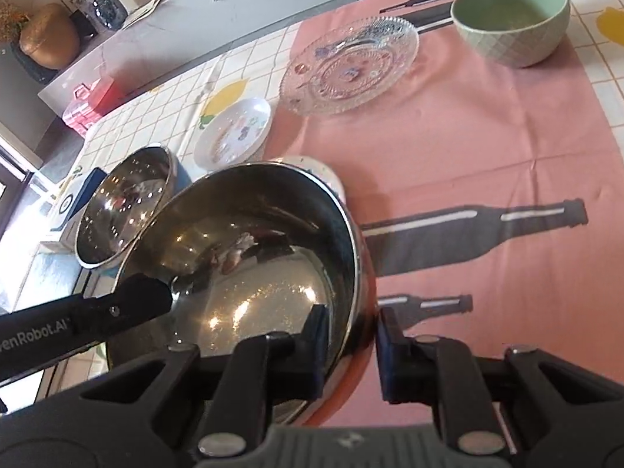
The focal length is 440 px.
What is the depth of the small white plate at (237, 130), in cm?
45.4
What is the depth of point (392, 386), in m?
0.091
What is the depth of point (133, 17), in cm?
162.3
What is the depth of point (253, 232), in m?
0.196
